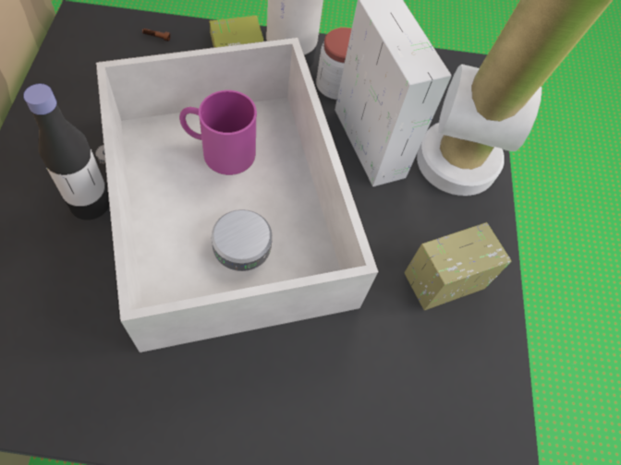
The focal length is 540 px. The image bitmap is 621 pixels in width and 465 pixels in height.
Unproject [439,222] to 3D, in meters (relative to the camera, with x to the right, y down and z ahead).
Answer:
(0.194, -0.015, 0.837)

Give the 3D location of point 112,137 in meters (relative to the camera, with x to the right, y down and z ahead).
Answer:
(-0.264, -0.126, 0.710)

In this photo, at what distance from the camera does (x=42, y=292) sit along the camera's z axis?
71.9 centimetres

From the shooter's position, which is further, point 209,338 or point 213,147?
point 213,147

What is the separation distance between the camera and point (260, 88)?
88.8 cm

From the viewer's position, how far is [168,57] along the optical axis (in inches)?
30.95

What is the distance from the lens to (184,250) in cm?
76.8

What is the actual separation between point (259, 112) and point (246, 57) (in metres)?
0.105

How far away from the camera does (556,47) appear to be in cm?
58.6

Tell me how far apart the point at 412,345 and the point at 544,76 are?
36.9 centimetres

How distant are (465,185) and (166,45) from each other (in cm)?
57.1

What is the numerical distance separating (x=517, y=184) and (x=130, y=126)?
49.40 inches

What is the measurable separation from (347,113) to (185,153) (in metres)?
0.266

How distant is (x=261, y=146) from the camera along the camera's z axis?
2.855 feet

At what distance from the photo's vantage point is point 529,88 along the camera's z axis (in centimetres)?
66.4

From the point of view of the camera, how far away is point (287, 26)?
86.9cm

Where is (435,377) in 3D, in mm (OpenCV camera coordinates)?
(162, 189, 721)

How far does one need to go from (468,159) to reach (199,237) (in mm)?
414

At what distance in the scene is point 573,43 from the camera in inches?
23.16
